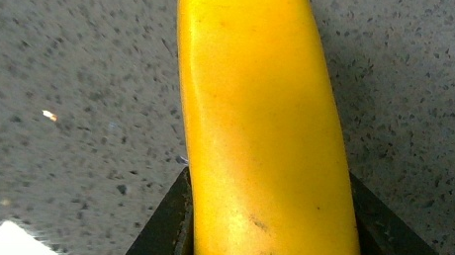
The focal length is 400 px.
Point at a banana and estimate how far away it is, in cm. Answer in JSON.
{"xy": [277, 246], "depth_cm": 6.7}
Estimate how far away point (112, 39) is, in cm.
15.6
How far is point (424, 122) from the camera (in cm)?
14.0
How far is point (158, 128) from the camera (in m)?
0.143
